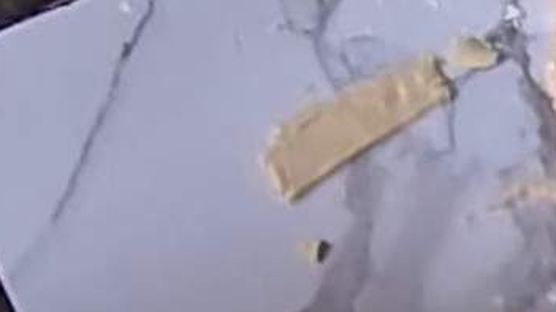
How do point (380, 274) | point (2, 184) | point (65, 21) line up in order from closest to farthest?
point (380, 274), point (2, 184), point (65, 21)

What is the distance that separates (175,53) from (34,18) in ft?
0.259

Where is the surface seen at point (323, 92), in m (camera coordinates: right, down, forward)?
(0.021, -0.029, 0.576)

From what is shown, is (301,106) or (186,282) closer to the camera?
(186,282)

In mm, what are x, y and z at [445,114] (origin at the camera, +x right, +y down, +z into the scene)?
(76, -19, 559)

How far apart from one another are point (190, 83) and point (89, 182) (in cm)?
6.8

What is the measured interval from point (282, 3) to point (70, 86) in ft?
0.365

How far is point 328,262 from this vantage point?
1.691 feet

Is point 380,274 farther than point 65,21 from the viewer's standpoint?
No

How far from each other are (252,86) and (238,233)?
0.274ft

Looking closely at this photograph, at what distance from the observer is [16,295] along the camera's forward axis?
0.524 m

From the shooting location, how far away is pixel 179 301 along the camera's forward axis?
1.672 ft

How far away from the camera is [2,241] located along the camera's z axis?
54.4 cm

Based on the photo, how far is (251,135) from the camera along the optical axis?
556 millimetres

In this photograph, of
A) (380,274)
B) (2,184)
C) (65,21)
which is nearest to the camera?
(380,274)

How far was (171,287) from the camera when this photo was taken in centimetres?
51.3

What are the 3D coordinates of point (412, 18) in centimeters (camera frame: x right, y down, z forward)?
(6.6, -6.7, 60.2)

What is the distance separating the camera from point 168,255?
1.718ft

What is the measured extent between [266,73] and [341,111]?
45mm

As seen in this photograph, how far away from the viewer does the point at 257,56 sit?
59.0 cm

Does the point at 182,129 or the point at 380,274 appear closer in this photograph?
the point at 380,274

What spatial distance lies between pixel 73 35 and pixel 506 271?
0.245 m

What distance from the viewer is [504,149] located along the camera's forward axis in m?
0.548
